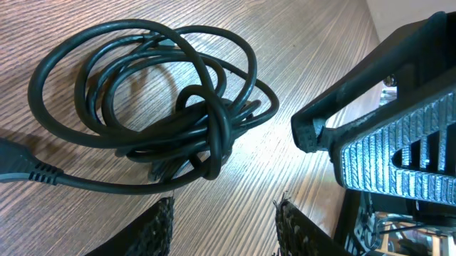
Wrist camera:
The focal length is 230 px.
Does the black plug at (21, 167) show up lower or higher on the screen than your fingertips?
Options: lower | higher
higher
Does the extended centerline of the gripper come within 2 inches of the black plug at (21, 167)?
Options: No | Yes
No
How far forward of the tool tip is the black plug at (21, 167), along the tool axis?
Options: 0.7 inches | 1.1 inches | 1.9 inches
1.1 inches
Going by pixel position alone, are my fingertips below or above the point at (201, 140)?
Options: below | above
below
